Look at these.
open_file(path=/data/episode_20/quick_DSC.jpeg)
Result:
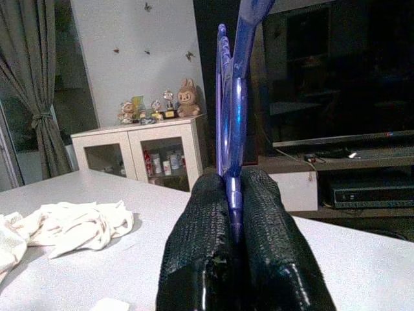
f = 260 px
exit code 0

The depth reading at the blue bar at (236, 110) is three inches.
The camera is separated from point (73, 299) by sixteen inches.
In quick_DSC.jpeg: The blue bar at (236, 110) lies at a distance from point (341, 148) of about fifty-five inches.
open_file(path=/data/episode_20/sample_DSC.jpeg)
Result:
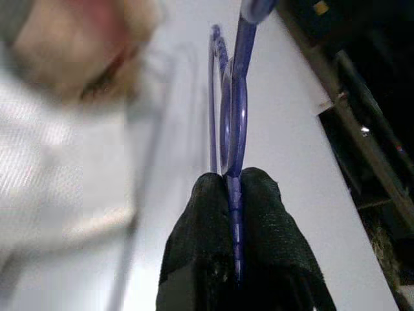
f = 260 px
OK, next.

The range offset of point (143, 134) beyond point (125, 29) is two inches.
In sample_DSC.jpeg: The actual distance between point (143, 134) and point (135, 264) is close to four inches.
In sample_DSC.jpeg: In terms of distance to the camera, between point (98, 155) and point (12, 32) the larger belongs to point (98, 155).
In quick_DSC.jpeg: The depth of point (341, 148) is fifty-one inches.
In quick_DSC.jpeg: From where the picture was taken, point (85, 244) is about twenty-two inches away.
